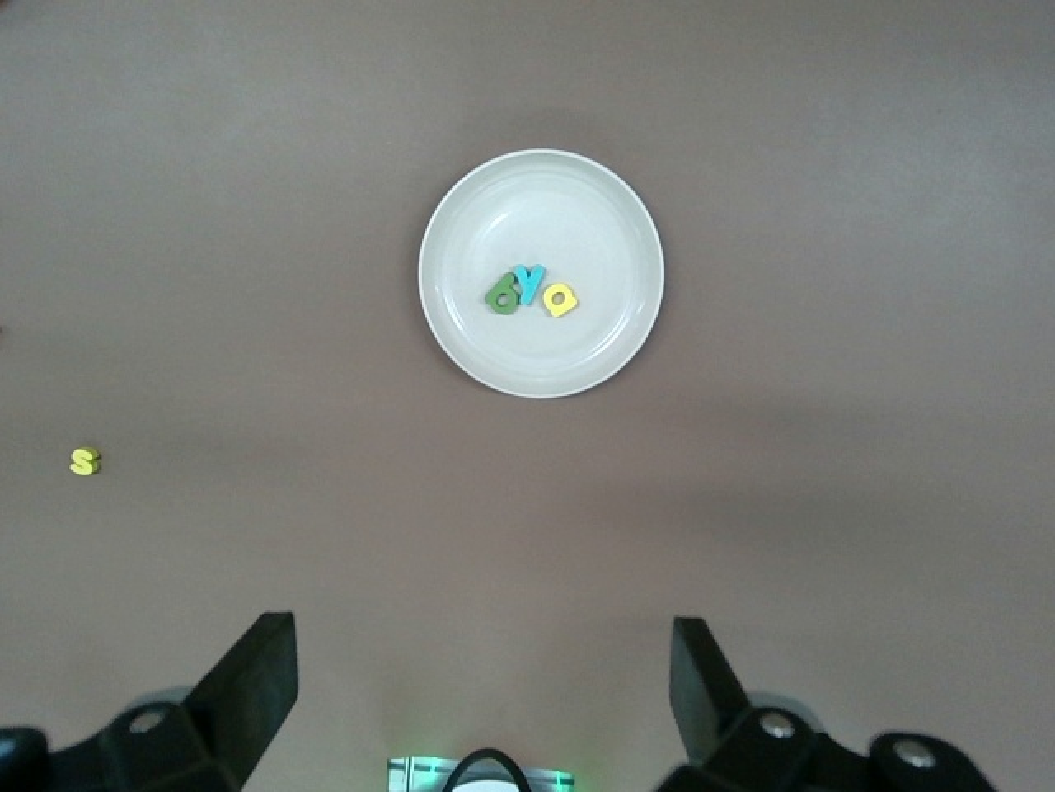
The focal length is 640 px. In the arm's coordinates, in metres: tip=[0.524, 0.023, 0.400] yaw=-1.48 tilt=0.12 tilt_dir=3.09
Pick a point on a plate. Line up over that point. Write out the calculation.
Plate: pixel (539, 207)
Spot straight below the gripper: (521, 361)
Offset right in the picture: about 0.017 m
Offset up in the picture: about 0.128 m
Picture right, in the arm's axes = (cos(yaw), sin(yaw)) = (cos(-1.48), sin(-1.48)) = (0.091, -0.996)
Picture up, in the arm's axes = (-sin(yaw), cos(yaw)) = (0.996, 0.091)
Move = offset right * picture right + offset up * picture up = 0.017 * (0.091, -0.996) + 0.128 * (0.996, 0.091) = (0.129, -0.005) m
Target = tip + move = (0.524, 0.023) + (0.129, -0.005) = (0.653, 0.018) m
Length of the move = sqrt(0.129^2 + (-0.005)^2) = 0.129 m
Lined up already (within 0.02 m)? 0.129 >= 0.02, so no
